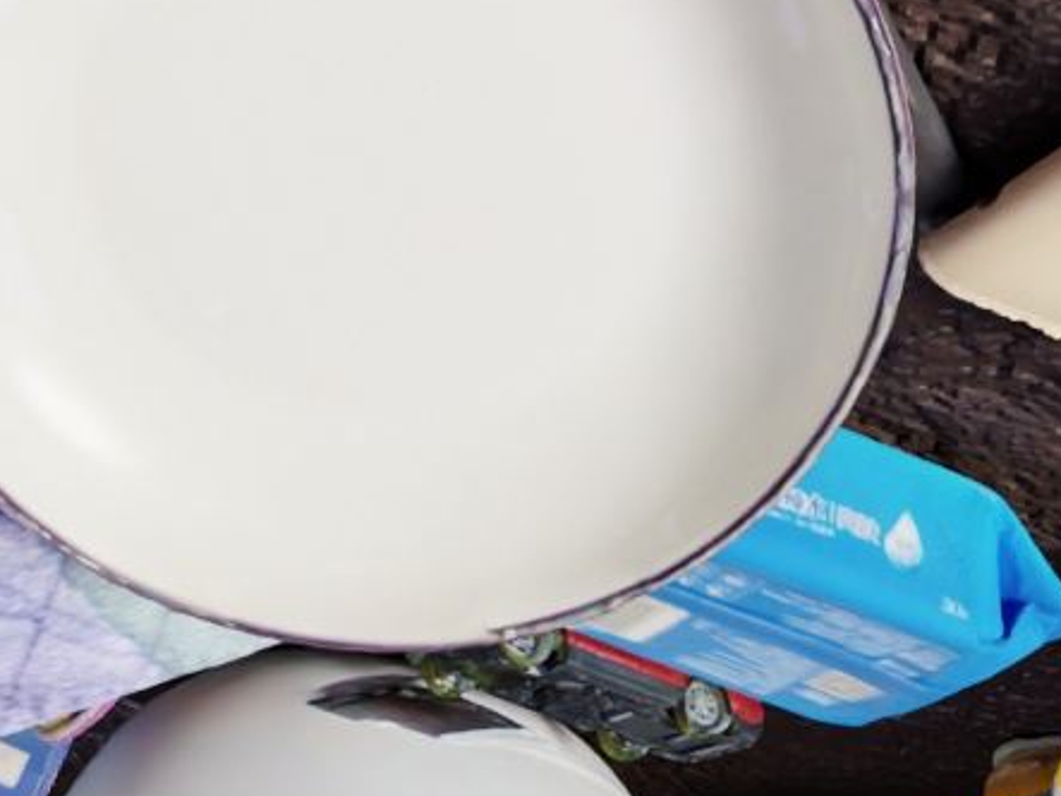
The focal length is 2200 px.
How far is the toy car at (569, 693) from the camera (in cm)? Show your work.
Edge pixels: (411, 660), (762, 727)
Physical size: about 11.2 cm
Size in pixels = sqrt((762 - 411)^2 + (727 - 660)^2) = 357 px
Distance from the camera = focal length * physical size / size in pixels = 2200 * 11.2 / 357 = 69.0 cm
